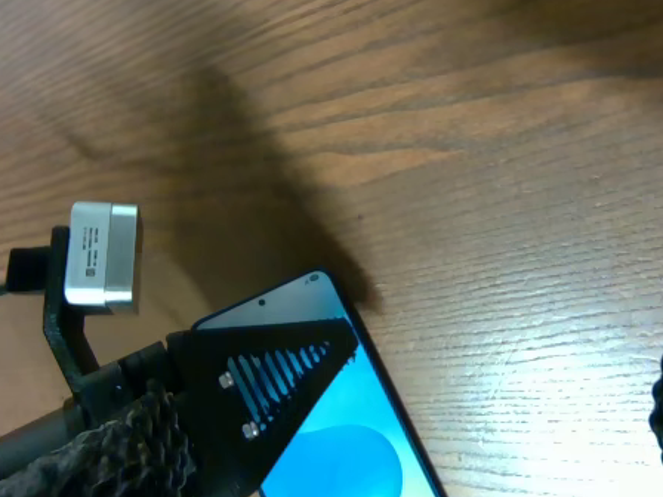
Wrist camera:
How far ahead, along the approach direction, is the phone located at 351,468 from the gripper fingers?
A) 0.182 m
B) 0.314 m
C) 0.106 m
C)
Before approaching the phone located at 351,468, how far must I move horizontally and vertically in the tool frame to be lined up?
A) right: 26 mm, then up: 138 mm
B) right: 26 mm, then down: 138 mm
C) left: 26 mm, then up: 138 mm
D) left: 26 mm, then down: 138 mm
D)
